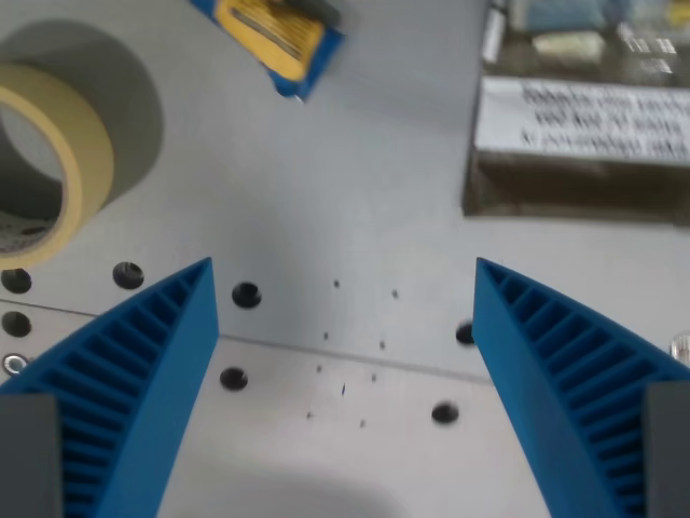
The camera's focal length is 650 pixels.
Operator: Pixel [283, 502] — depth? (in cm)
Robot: 46.3
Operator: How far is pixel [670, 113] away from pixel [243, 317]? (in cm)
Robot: 26.7
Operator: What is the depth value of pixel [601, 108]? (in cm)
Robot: 34.9
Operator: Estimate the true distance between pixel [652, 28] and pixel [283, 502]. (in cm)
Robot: 37.2
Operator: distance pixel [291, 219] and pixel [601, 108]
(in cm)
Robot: 17.9
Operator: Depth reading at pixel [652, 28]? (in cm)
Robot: 32.6
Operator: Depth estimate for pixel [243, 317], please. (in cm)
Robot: 40.3
